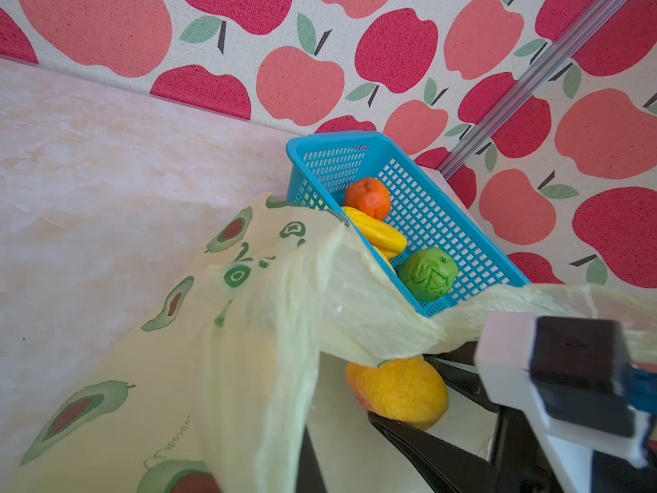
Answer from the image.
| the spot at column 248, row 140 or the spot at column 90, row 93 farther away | the spot at column 248, row 140 |
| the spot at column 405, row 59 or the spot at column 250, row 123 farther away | the spot at column 405, row 59 |
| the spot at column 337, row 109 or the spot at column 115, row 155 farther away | the spot at column 337, row 109 |
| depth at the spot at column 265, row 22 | 0.477 m |
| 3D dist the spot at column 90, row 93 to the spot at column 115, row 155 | 0.123 m |
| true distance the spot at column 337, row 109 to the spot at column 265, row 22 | 0.229 m |
